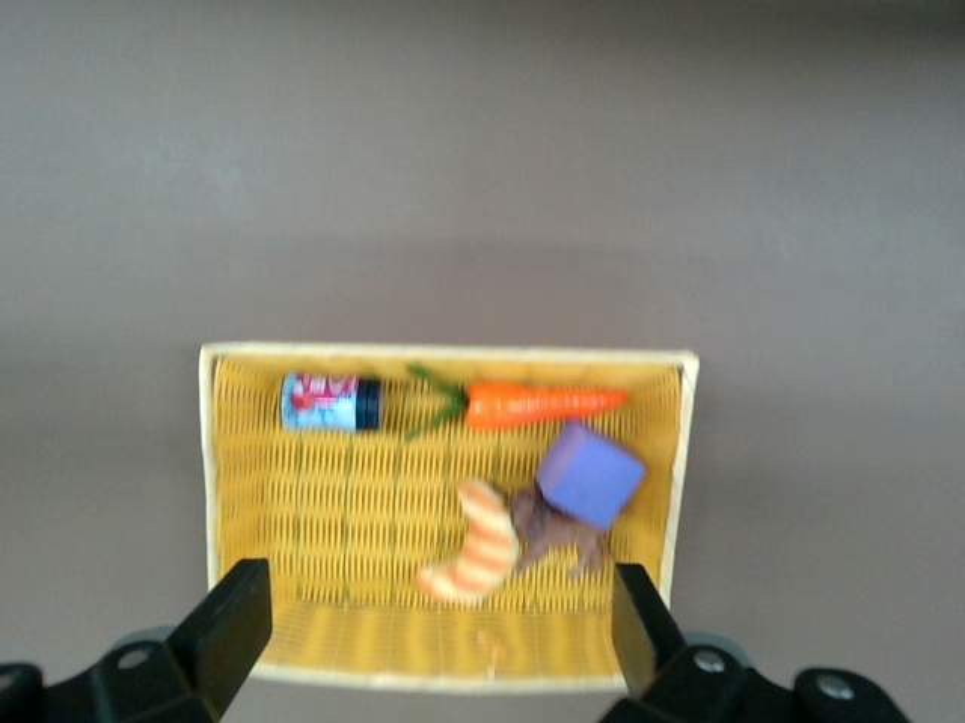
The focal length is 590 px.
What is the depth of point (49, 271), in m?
0.500
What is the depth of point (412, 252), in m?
0.504
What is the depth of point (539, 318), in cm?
51.5
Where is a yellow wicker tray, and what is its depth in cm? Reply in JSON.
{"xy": [343, 511], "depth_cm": 53.2}
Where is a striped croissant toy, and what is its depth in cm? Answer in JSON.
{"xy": [484, 564], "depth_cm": 51.0}
